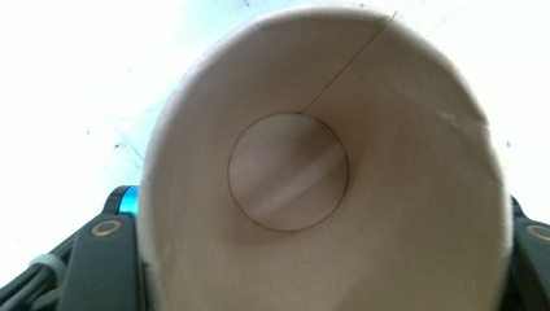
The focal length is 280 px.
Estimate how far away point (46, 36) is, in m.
0.115
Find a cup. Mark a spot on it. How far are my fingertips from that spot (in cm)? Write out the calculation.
Where the fingertips would meet: at (299, 174), depth: about 11.4 cm
Cup: at (324, 188), depth: about 11.9 cm
Ahead = object depth - fingertip depth = 11.9 - 11.4 = 0.5 cm
Right of the fingertips: about 1.1 cm
Down from the fingertips: about 0.6 cm
Total distance = sqrt(ahead^2 + right^2 + down^2) = sqrt(0.5^2 + 1.1^2 + 0.6^2) = 1.3 cm
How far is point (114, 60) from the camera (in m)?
0.118
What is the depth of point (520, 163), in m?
0.139
